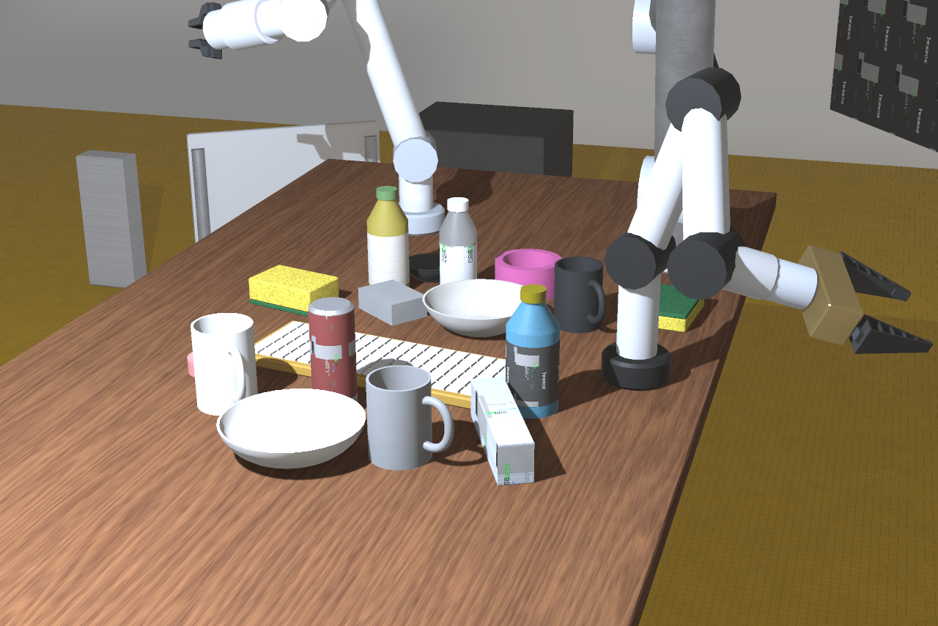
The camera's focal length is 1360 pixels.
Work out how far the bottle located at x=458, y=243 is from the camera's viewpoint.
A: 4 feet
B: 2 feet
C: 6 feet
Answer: C
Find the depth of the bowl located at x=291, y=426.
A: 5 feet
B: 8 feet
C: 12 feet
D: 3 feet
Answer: A
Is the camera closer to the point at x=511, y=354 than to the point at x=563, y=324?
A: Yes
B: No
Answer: A
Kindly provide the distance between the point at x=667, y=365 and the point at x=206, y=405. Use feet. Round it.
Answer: 2 feet
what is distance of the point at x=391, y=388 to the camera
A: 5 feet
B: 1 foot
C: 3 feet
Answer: A
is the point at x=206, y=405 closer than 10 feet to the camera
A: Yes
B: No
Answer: A
